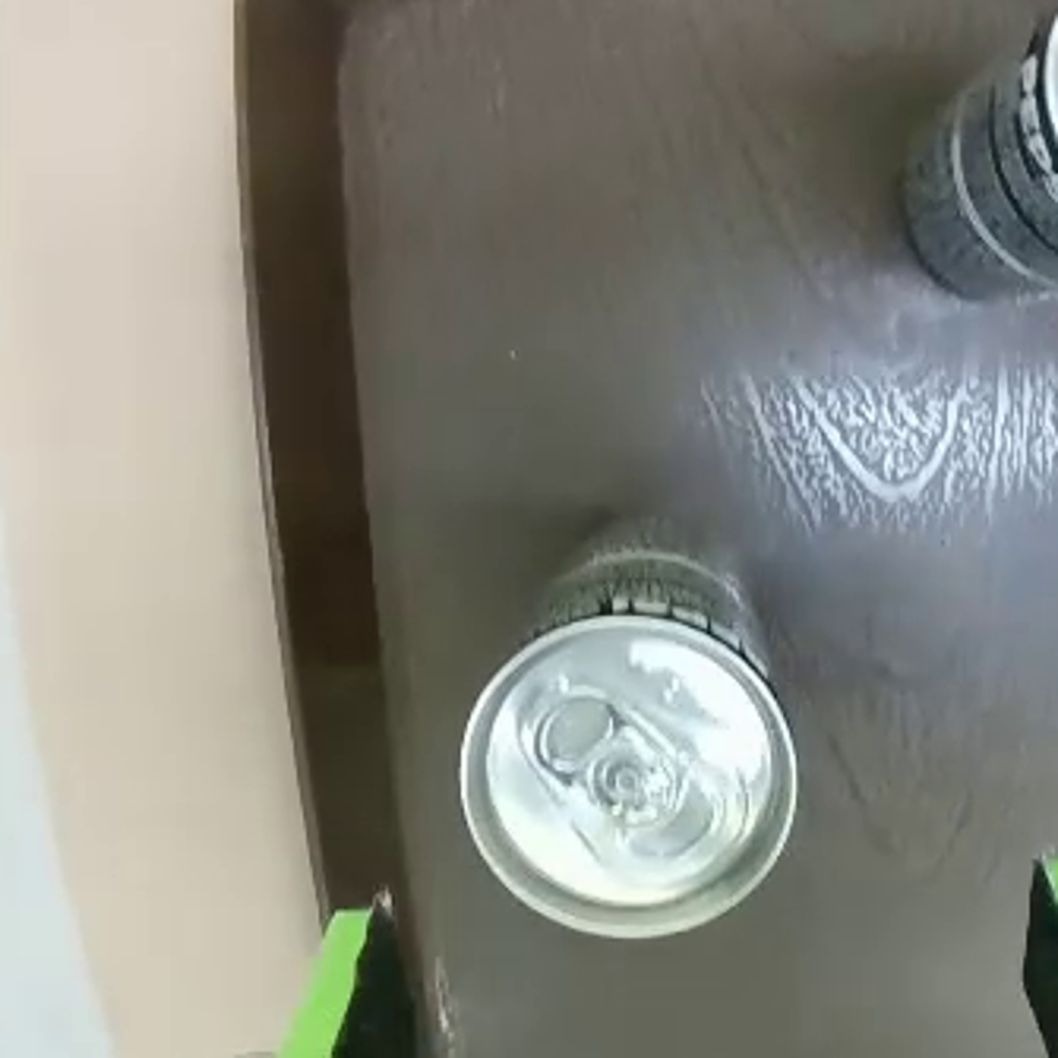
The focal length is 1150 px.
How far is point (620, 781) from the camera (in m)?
0.174
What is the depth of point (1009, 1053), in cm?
31.4
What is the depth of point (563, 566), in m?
0.288
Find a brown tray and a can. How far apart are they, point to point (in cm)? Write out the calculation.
Brown tray: pixel (579, 266), depth: about 27.4 cm
Can: pixel (630, 787), depth: about 17.4 cm
Difference across the image: about 10.8 cm
Depth difference = 27.4 - 17.4 = 10.0 cm
Straight-line distance = sqrt(difference across the image^2 + depth difference^2) = sqrt(10.8^2 + 10.0^2) = 14.7 cm
